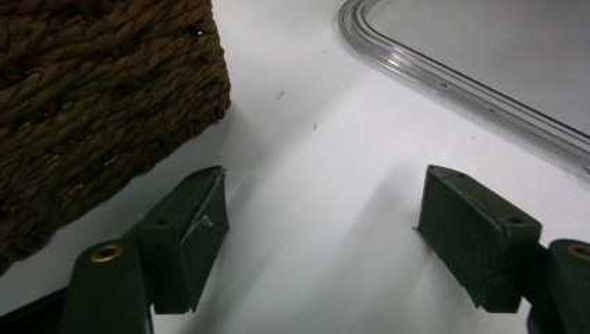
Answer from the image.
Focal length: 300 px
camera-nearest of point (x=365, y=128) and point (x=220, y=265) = point (x=220, y=265)
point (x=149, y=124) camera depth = 97 millimetres
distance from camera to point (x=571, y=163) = 115 millimetres
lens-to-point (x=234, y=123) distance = 124 millimetres
